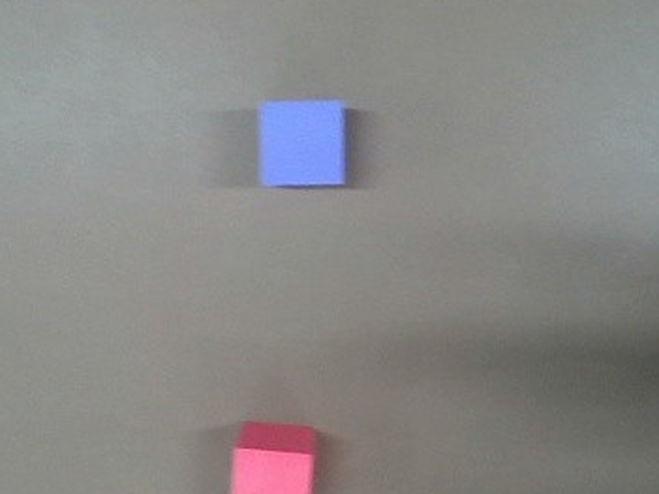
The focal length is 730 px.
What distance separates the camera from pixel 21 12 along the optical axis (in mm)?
578

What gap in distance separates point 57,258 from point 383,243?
10.75 inches

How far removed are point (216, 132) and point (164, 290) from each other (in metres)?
0.138

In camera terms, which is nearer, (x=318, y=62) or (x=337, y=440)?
(x=318, y=62)

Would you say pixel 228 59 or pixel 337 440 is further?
pixel 337 440

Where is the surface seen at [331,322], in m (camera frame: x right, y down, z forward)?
(0.001, 0.064, 0.612)

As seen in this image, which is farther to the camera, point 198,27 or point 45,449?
point 45,449

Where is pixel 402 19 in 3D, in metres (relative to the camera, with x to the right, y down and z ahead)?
(0.057, -0.179, 0.585)

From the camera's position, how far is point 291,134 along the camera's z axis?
0.534 meters

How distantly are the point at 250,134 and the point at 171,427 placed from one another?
25.9 cm

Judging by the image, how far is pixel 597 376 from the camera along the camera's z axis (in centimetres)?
62.2

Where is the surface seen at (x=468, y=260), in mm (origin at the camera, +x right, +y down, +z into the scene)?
(115, 11, 608)

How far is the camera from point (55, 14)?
578mm

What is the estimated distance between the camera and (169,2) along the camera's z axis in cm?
57.9

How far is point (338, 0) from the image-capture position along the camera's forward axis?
582 mm

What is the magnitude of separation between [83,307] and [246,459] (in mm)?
189

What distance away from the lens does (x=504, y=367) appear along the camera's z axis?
619 millimetres

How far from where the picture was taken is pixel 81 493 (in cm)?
62.7

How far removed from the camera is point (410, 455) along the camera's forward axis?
2.059 ft

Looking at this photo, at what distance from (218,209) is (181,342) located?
0.387ft

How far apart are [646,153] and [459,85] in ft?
0.534
